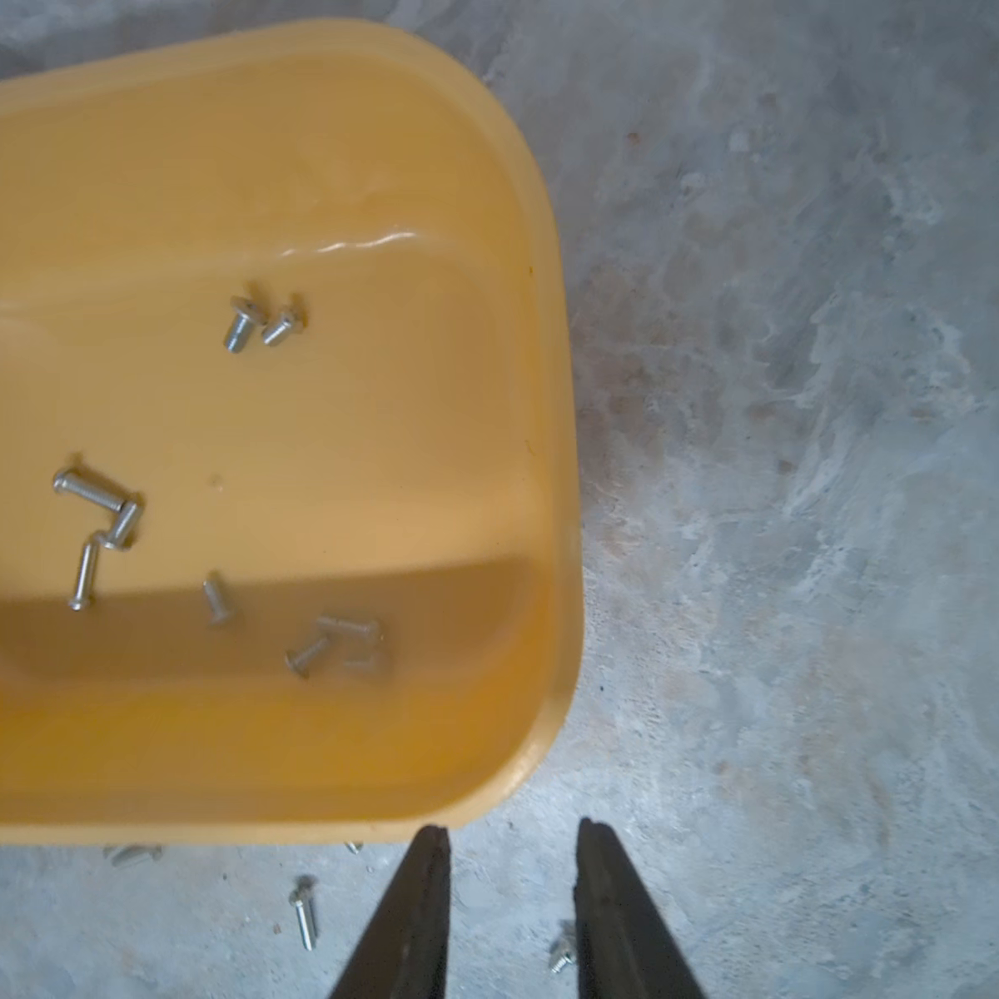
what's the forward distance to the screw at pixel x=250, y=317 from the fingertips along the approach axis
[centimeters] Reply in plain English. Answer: The forward distance from the fingertips along the gripper's pointing direction to the screw at pixel x=250, y=317 is 13 centimeters.
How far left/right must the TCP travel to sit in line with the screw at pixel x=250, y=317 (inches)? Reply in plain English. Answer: The side-to-side move that centers the gripper on the screw at pixel x=250, y=317 is 3 inches to the left.
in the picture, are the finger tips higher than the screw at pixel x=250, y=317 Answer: No.
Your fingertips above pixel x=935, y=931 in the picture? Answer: Yes.
